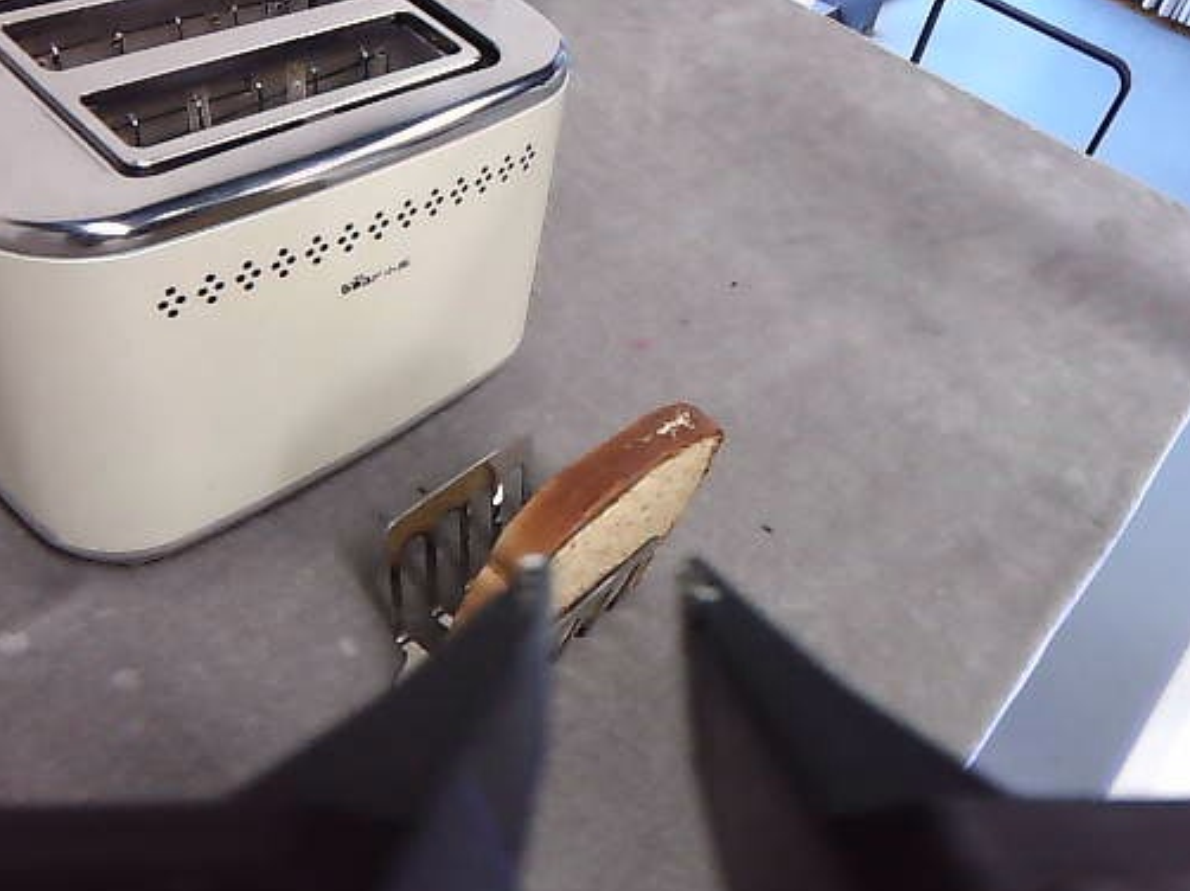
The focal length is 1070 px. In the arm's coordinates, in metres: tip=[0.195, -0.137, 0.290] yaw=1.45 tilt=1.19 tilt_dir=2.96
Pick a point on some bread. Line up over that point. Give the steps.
Bread: at (615, 494)
Spot straight below the gripper: below the image
Error right in the image ≈ 0.022 m
Error up in the image ≈ 0.144 m
Image right, in the arm's axes = (cos(yaw), sin(yaw)) = (cos(1.45), sin(1.45)) = (0.121, 0.993)
Image up, in the arm's axes = (-sin(yaw), cos(yaw)) = (-0.993, 0.121)
Move = error right · image right + error up · image up = 0.022 · (0.121, 0.993) + 0.144 · (-0.993, 0.121) = (-0.140, 0.039) m
Goal = tip + move = (0.195, -0.137) + (-0.140, 0.039) = (0.055, -0.098) m
Distance to move = √((-0.140)² + 0.039²) = 0.145 m
Lined up already (within 0.02 m)? 0.145 ≥ 0.02, so no
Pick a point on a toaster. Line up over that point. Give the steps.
Toaster: at (195, 283)
Spot straight below the gripper: below the image
Error right in the image ≈ -0.119 m
Error up in the image ≈ 0.198 m
Image right, in the arm's axes = (cos(yaw), sin(yaw)) = (cos(1.45), sin(1.45)) = (0.121, 0.993)
Image up, in the arm's axes = (-sin(yaw), cos(yaw)) = (-0.993, 0.121)
Move = error right · image right + error up · image up = -0.119 · (0.121, 0.993) + 0.198 · (-0.993, 0.121) = (-0.211, -0.094) m
Goal = tip + move = (0.195, -0.137) + (-0.211, -0.094) = (-0.016, -0.231) m
Distance to move = √((-0.211)² + (-0.094)²) = 0.231 m
Lined up already (within 0.02 m)? 0.231 ≥ 0.02, so no
